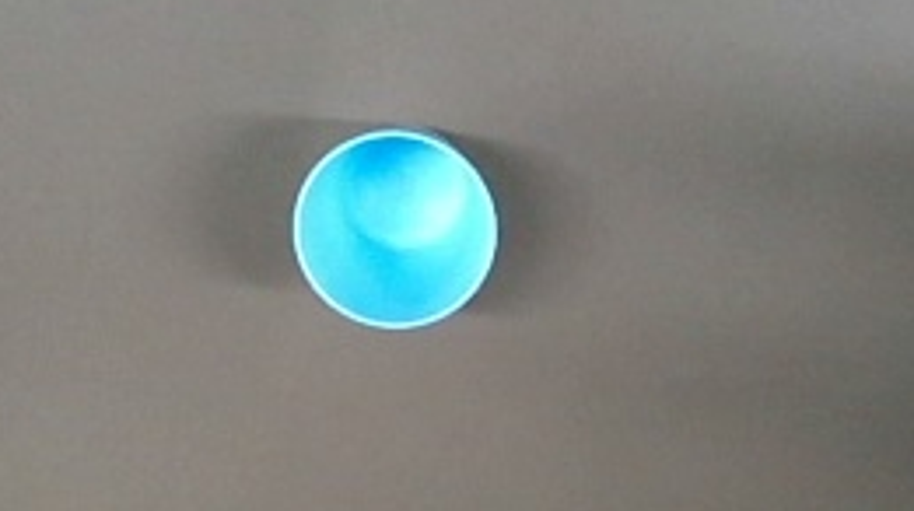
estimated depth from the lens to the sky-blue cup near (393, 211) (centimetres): 59.7
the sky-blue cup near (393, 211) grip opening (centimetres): 8.1
